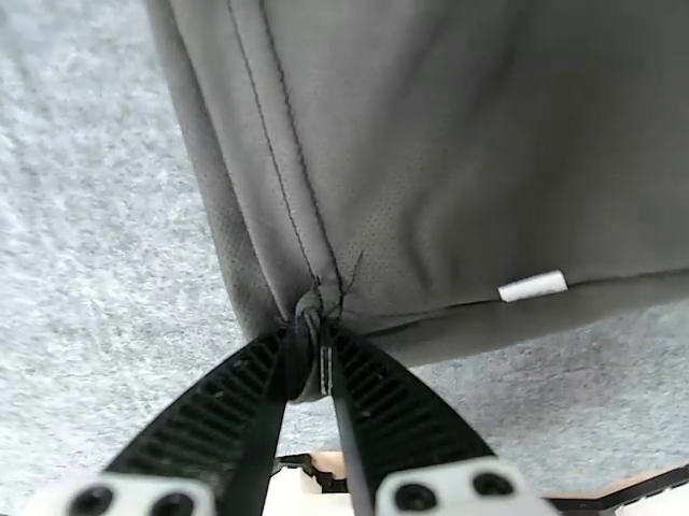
Comparing the spot at pixel (x=291, y=39) and the spot at pixel (x=497, y=424), the smaller distance from the camera belongs to the spot at pixel (x=291, y=39).
In the comparison between the spot at pixel (x=53, y=152) and the spot at pixel (x=95, y=399), the closer to the camera is the spot at pixel (x=53, y=152).
The picture puts the spot at pixel (x=323, y=230) at a depth of 0.139m.
Between the spot at pixel (x=72, y=314) and the spot at pixel (x=619, y=160), the greater distance from the camera belongs to the spot at pixel (x=72, y=314).
